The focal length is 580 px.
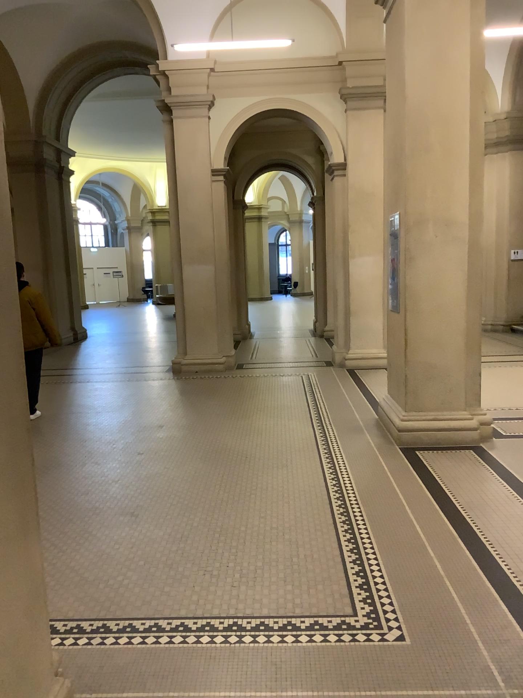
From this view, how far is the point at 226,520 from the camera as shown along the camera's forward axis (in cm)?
375

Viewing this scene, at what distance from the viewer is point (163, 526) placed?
369cm

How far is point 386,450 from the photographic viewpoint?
495cm

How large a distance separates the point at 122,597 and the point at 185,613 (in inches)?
14.3

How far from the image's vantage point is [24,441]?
1817 mm

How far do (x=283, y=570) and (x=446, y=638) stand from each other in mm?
916

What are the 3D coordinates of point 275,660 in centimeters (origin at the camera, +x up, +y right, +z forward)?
(-133, 6, 241)

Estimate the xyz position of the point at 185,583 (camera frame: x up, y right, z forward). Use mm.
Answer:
(-1256, -390, 3006)

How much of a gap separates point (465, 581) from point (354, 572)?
22.1 inches

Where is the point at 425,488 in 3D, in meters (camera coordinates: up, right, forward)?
(-1.05, 1.17, 4.13)

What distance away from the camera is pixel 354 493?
4.09m

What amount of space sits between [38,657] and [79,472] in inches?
115

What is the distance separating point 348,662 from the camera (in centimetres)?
238

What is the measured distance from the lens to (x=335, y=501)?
13.0 ft

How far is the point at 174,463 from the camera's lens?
484cm

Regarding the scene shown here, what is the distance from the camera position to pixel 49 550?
3404 mm
